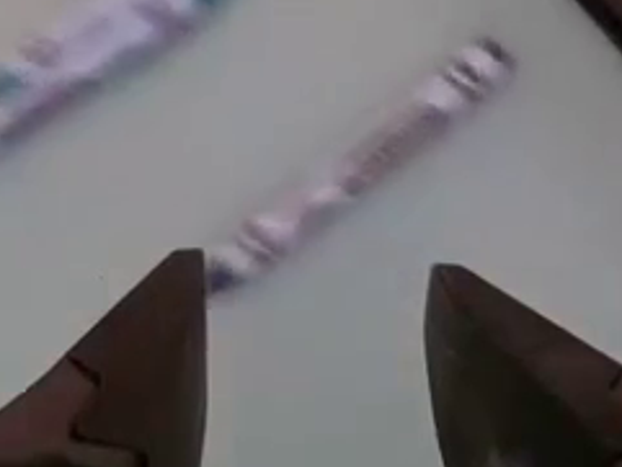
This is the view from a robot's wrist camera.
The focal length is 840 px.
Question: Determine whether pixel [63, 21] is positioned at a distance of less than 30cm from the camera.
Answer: Yep

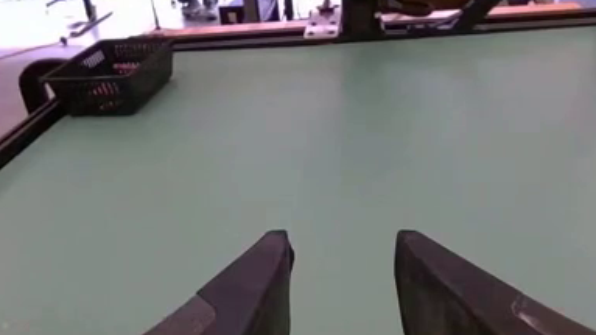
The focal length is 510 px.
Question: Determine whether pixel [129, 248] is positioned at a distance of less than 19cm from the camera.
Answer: Nope

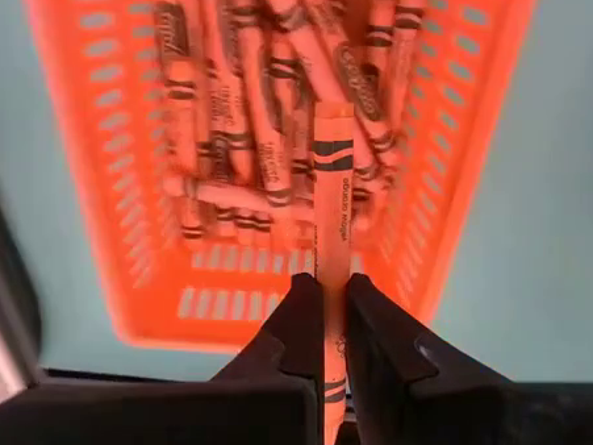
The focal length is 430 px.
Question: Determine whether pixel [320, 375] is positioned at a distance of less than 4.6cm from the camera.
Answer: Nope

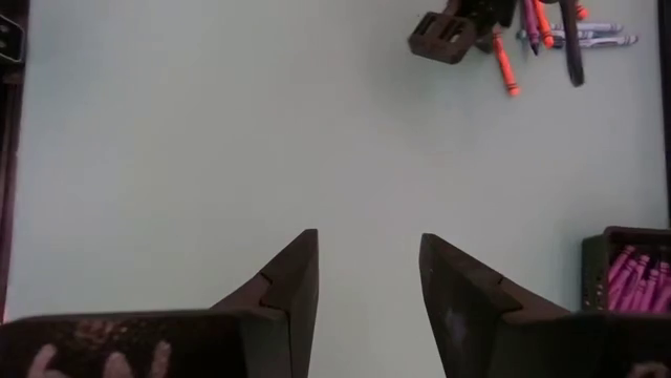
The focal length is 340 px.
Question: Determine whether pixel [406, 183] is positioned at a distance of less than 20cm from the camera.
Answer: Nope

